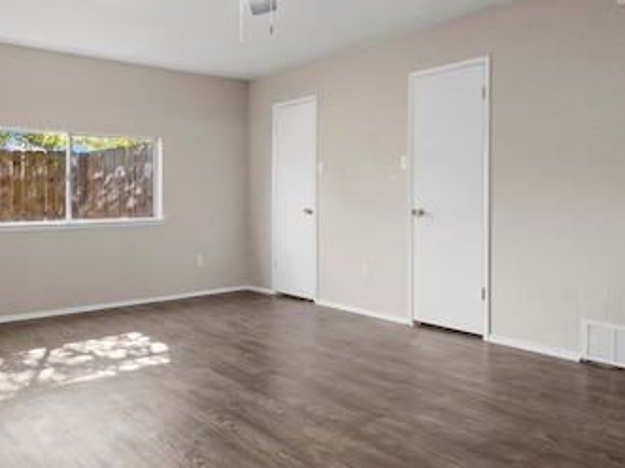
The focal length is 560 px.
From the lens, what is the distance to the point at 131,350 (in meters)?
4.08

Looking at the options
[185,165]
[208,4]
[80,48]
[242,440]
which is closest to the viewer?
[242,440]

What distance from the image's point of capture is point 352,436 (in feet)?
9.15

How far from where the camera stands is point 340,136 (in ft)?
18.2

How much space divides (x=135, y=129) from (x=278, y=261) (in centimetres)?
213

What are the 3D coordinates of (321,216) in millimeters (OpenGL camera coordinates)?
(70, 204, -5804)

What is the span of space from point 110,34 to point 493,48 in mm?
3105

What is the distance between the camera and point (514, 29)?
418 cm

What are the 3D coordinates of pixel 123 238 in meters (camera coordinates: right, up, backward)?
(-1.95, -0.04, -5.60)

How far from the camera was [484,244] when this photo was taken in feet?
14.9

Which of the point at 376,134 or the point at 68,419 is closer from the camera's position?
the point at 68,419

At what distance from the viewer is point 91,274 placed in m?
5.38

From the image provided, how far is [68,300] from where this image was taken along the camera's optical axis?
5.24 m

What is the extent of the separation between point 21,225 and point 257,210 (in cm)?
261

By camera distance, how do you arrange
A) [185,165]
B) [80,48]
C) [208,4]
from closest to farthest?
[208,4] < [80,48] < [185,165]

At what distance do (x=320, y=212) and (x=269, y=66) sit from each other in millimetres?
1659

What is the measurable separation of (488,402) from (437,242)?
1.75m

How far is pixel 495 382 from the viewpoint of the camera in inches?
144

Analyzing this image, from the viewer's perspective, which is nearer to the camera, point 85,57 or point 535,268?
point 535,268

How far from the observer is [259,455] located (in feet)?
8.37

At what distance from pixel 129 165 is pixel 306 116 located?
6.43 ft

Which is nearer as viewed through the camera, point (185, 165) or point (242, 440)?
point (242, 440)

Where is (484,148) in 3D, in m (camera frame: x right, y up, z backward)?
(1.31, 0.68, -4.46)
